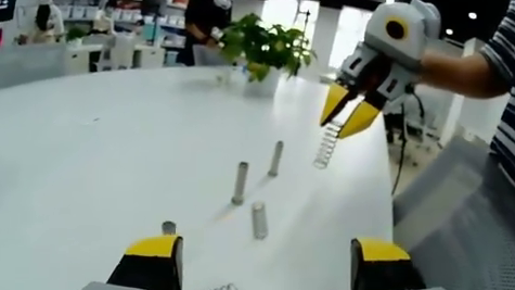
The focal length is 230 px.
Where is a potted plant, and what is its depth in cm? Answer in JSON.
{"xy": [269, 50], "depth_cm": 84.6}
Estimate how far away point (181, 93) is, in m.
0.726
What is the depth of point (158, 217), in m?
0.224
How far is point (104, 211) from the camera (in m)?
0.201
